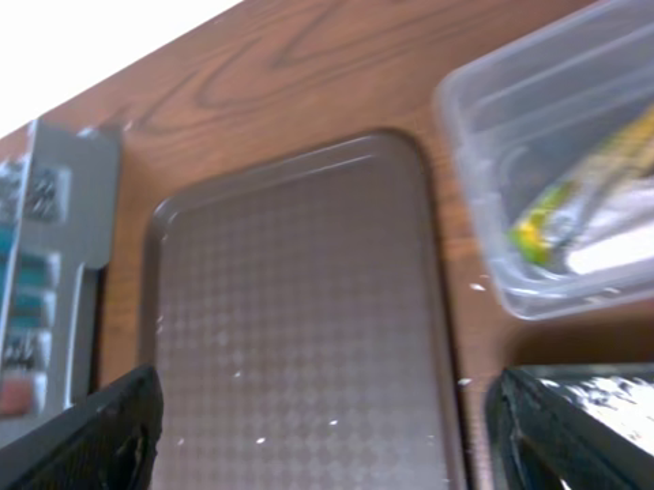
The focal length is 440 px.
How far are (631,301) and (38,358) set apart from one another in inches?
19.34

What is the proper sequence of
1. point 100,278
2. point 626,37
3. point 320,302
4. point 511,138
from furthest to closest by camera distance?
point 100,278
point 320,302
point 511,138
point 626,37

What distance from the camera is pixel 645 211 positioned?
0.829ft

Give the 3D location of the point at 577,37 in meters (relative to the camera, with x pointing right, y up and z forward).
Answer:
(0.126, 0.105, 0.222)

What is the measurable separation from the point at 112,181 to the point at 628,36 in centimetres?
50.5

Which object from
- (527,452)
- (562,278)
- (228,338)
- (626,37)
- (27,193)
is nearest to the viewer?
(527,452)

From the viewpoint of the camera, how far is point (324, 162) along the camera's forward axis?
385mm

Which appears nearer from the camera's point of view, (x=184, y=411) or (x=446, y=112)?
(x=446, y=112)

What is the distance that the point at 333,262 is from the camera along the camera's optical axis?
364 millimetres

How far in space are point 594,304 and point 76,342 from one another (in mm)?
467

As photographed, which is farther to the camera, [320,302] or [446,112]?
[320,302]

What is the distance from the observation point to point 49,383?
1.375 feet

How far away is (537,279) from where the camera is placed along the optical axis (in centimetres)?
29.2

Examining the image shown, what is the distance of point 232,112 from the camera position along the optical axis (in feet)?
1.505

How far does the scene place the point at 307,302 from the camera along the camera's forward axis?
14.44 inches

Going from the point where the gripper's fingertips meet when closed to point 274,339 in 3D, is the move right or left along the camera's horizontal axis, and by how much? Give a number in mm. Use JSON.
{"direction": "left", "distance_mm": 43}

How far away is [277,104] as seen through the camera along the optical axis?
43.2 cm

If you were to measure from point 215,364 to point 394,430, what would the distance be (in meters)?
0.171

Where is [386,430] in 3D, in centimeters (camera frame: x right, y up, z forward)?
(4.2, -13.3, 31.5)

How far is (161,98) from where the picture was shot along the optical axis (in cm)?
51.8

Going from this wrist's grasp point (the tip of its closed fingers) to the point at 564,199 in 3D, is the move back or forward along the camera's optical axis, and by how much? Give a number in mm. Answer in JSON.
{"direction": "forward", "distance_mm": 170}

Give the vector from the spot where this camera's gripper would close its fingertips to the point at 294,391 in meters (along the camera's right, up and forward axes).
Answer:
(-0.025, -0.083, 0.260)

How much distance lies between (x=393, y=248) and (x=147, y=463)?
27.2 centimetres

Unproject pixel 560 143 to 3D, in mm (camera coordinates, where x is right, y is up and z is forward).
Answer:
(159, 69, 301)

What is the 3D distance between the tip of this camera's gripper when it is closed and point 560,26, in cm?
22.3

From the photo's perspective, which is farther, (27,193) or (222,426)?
(27,193)

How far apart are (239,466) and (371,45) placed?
381mm
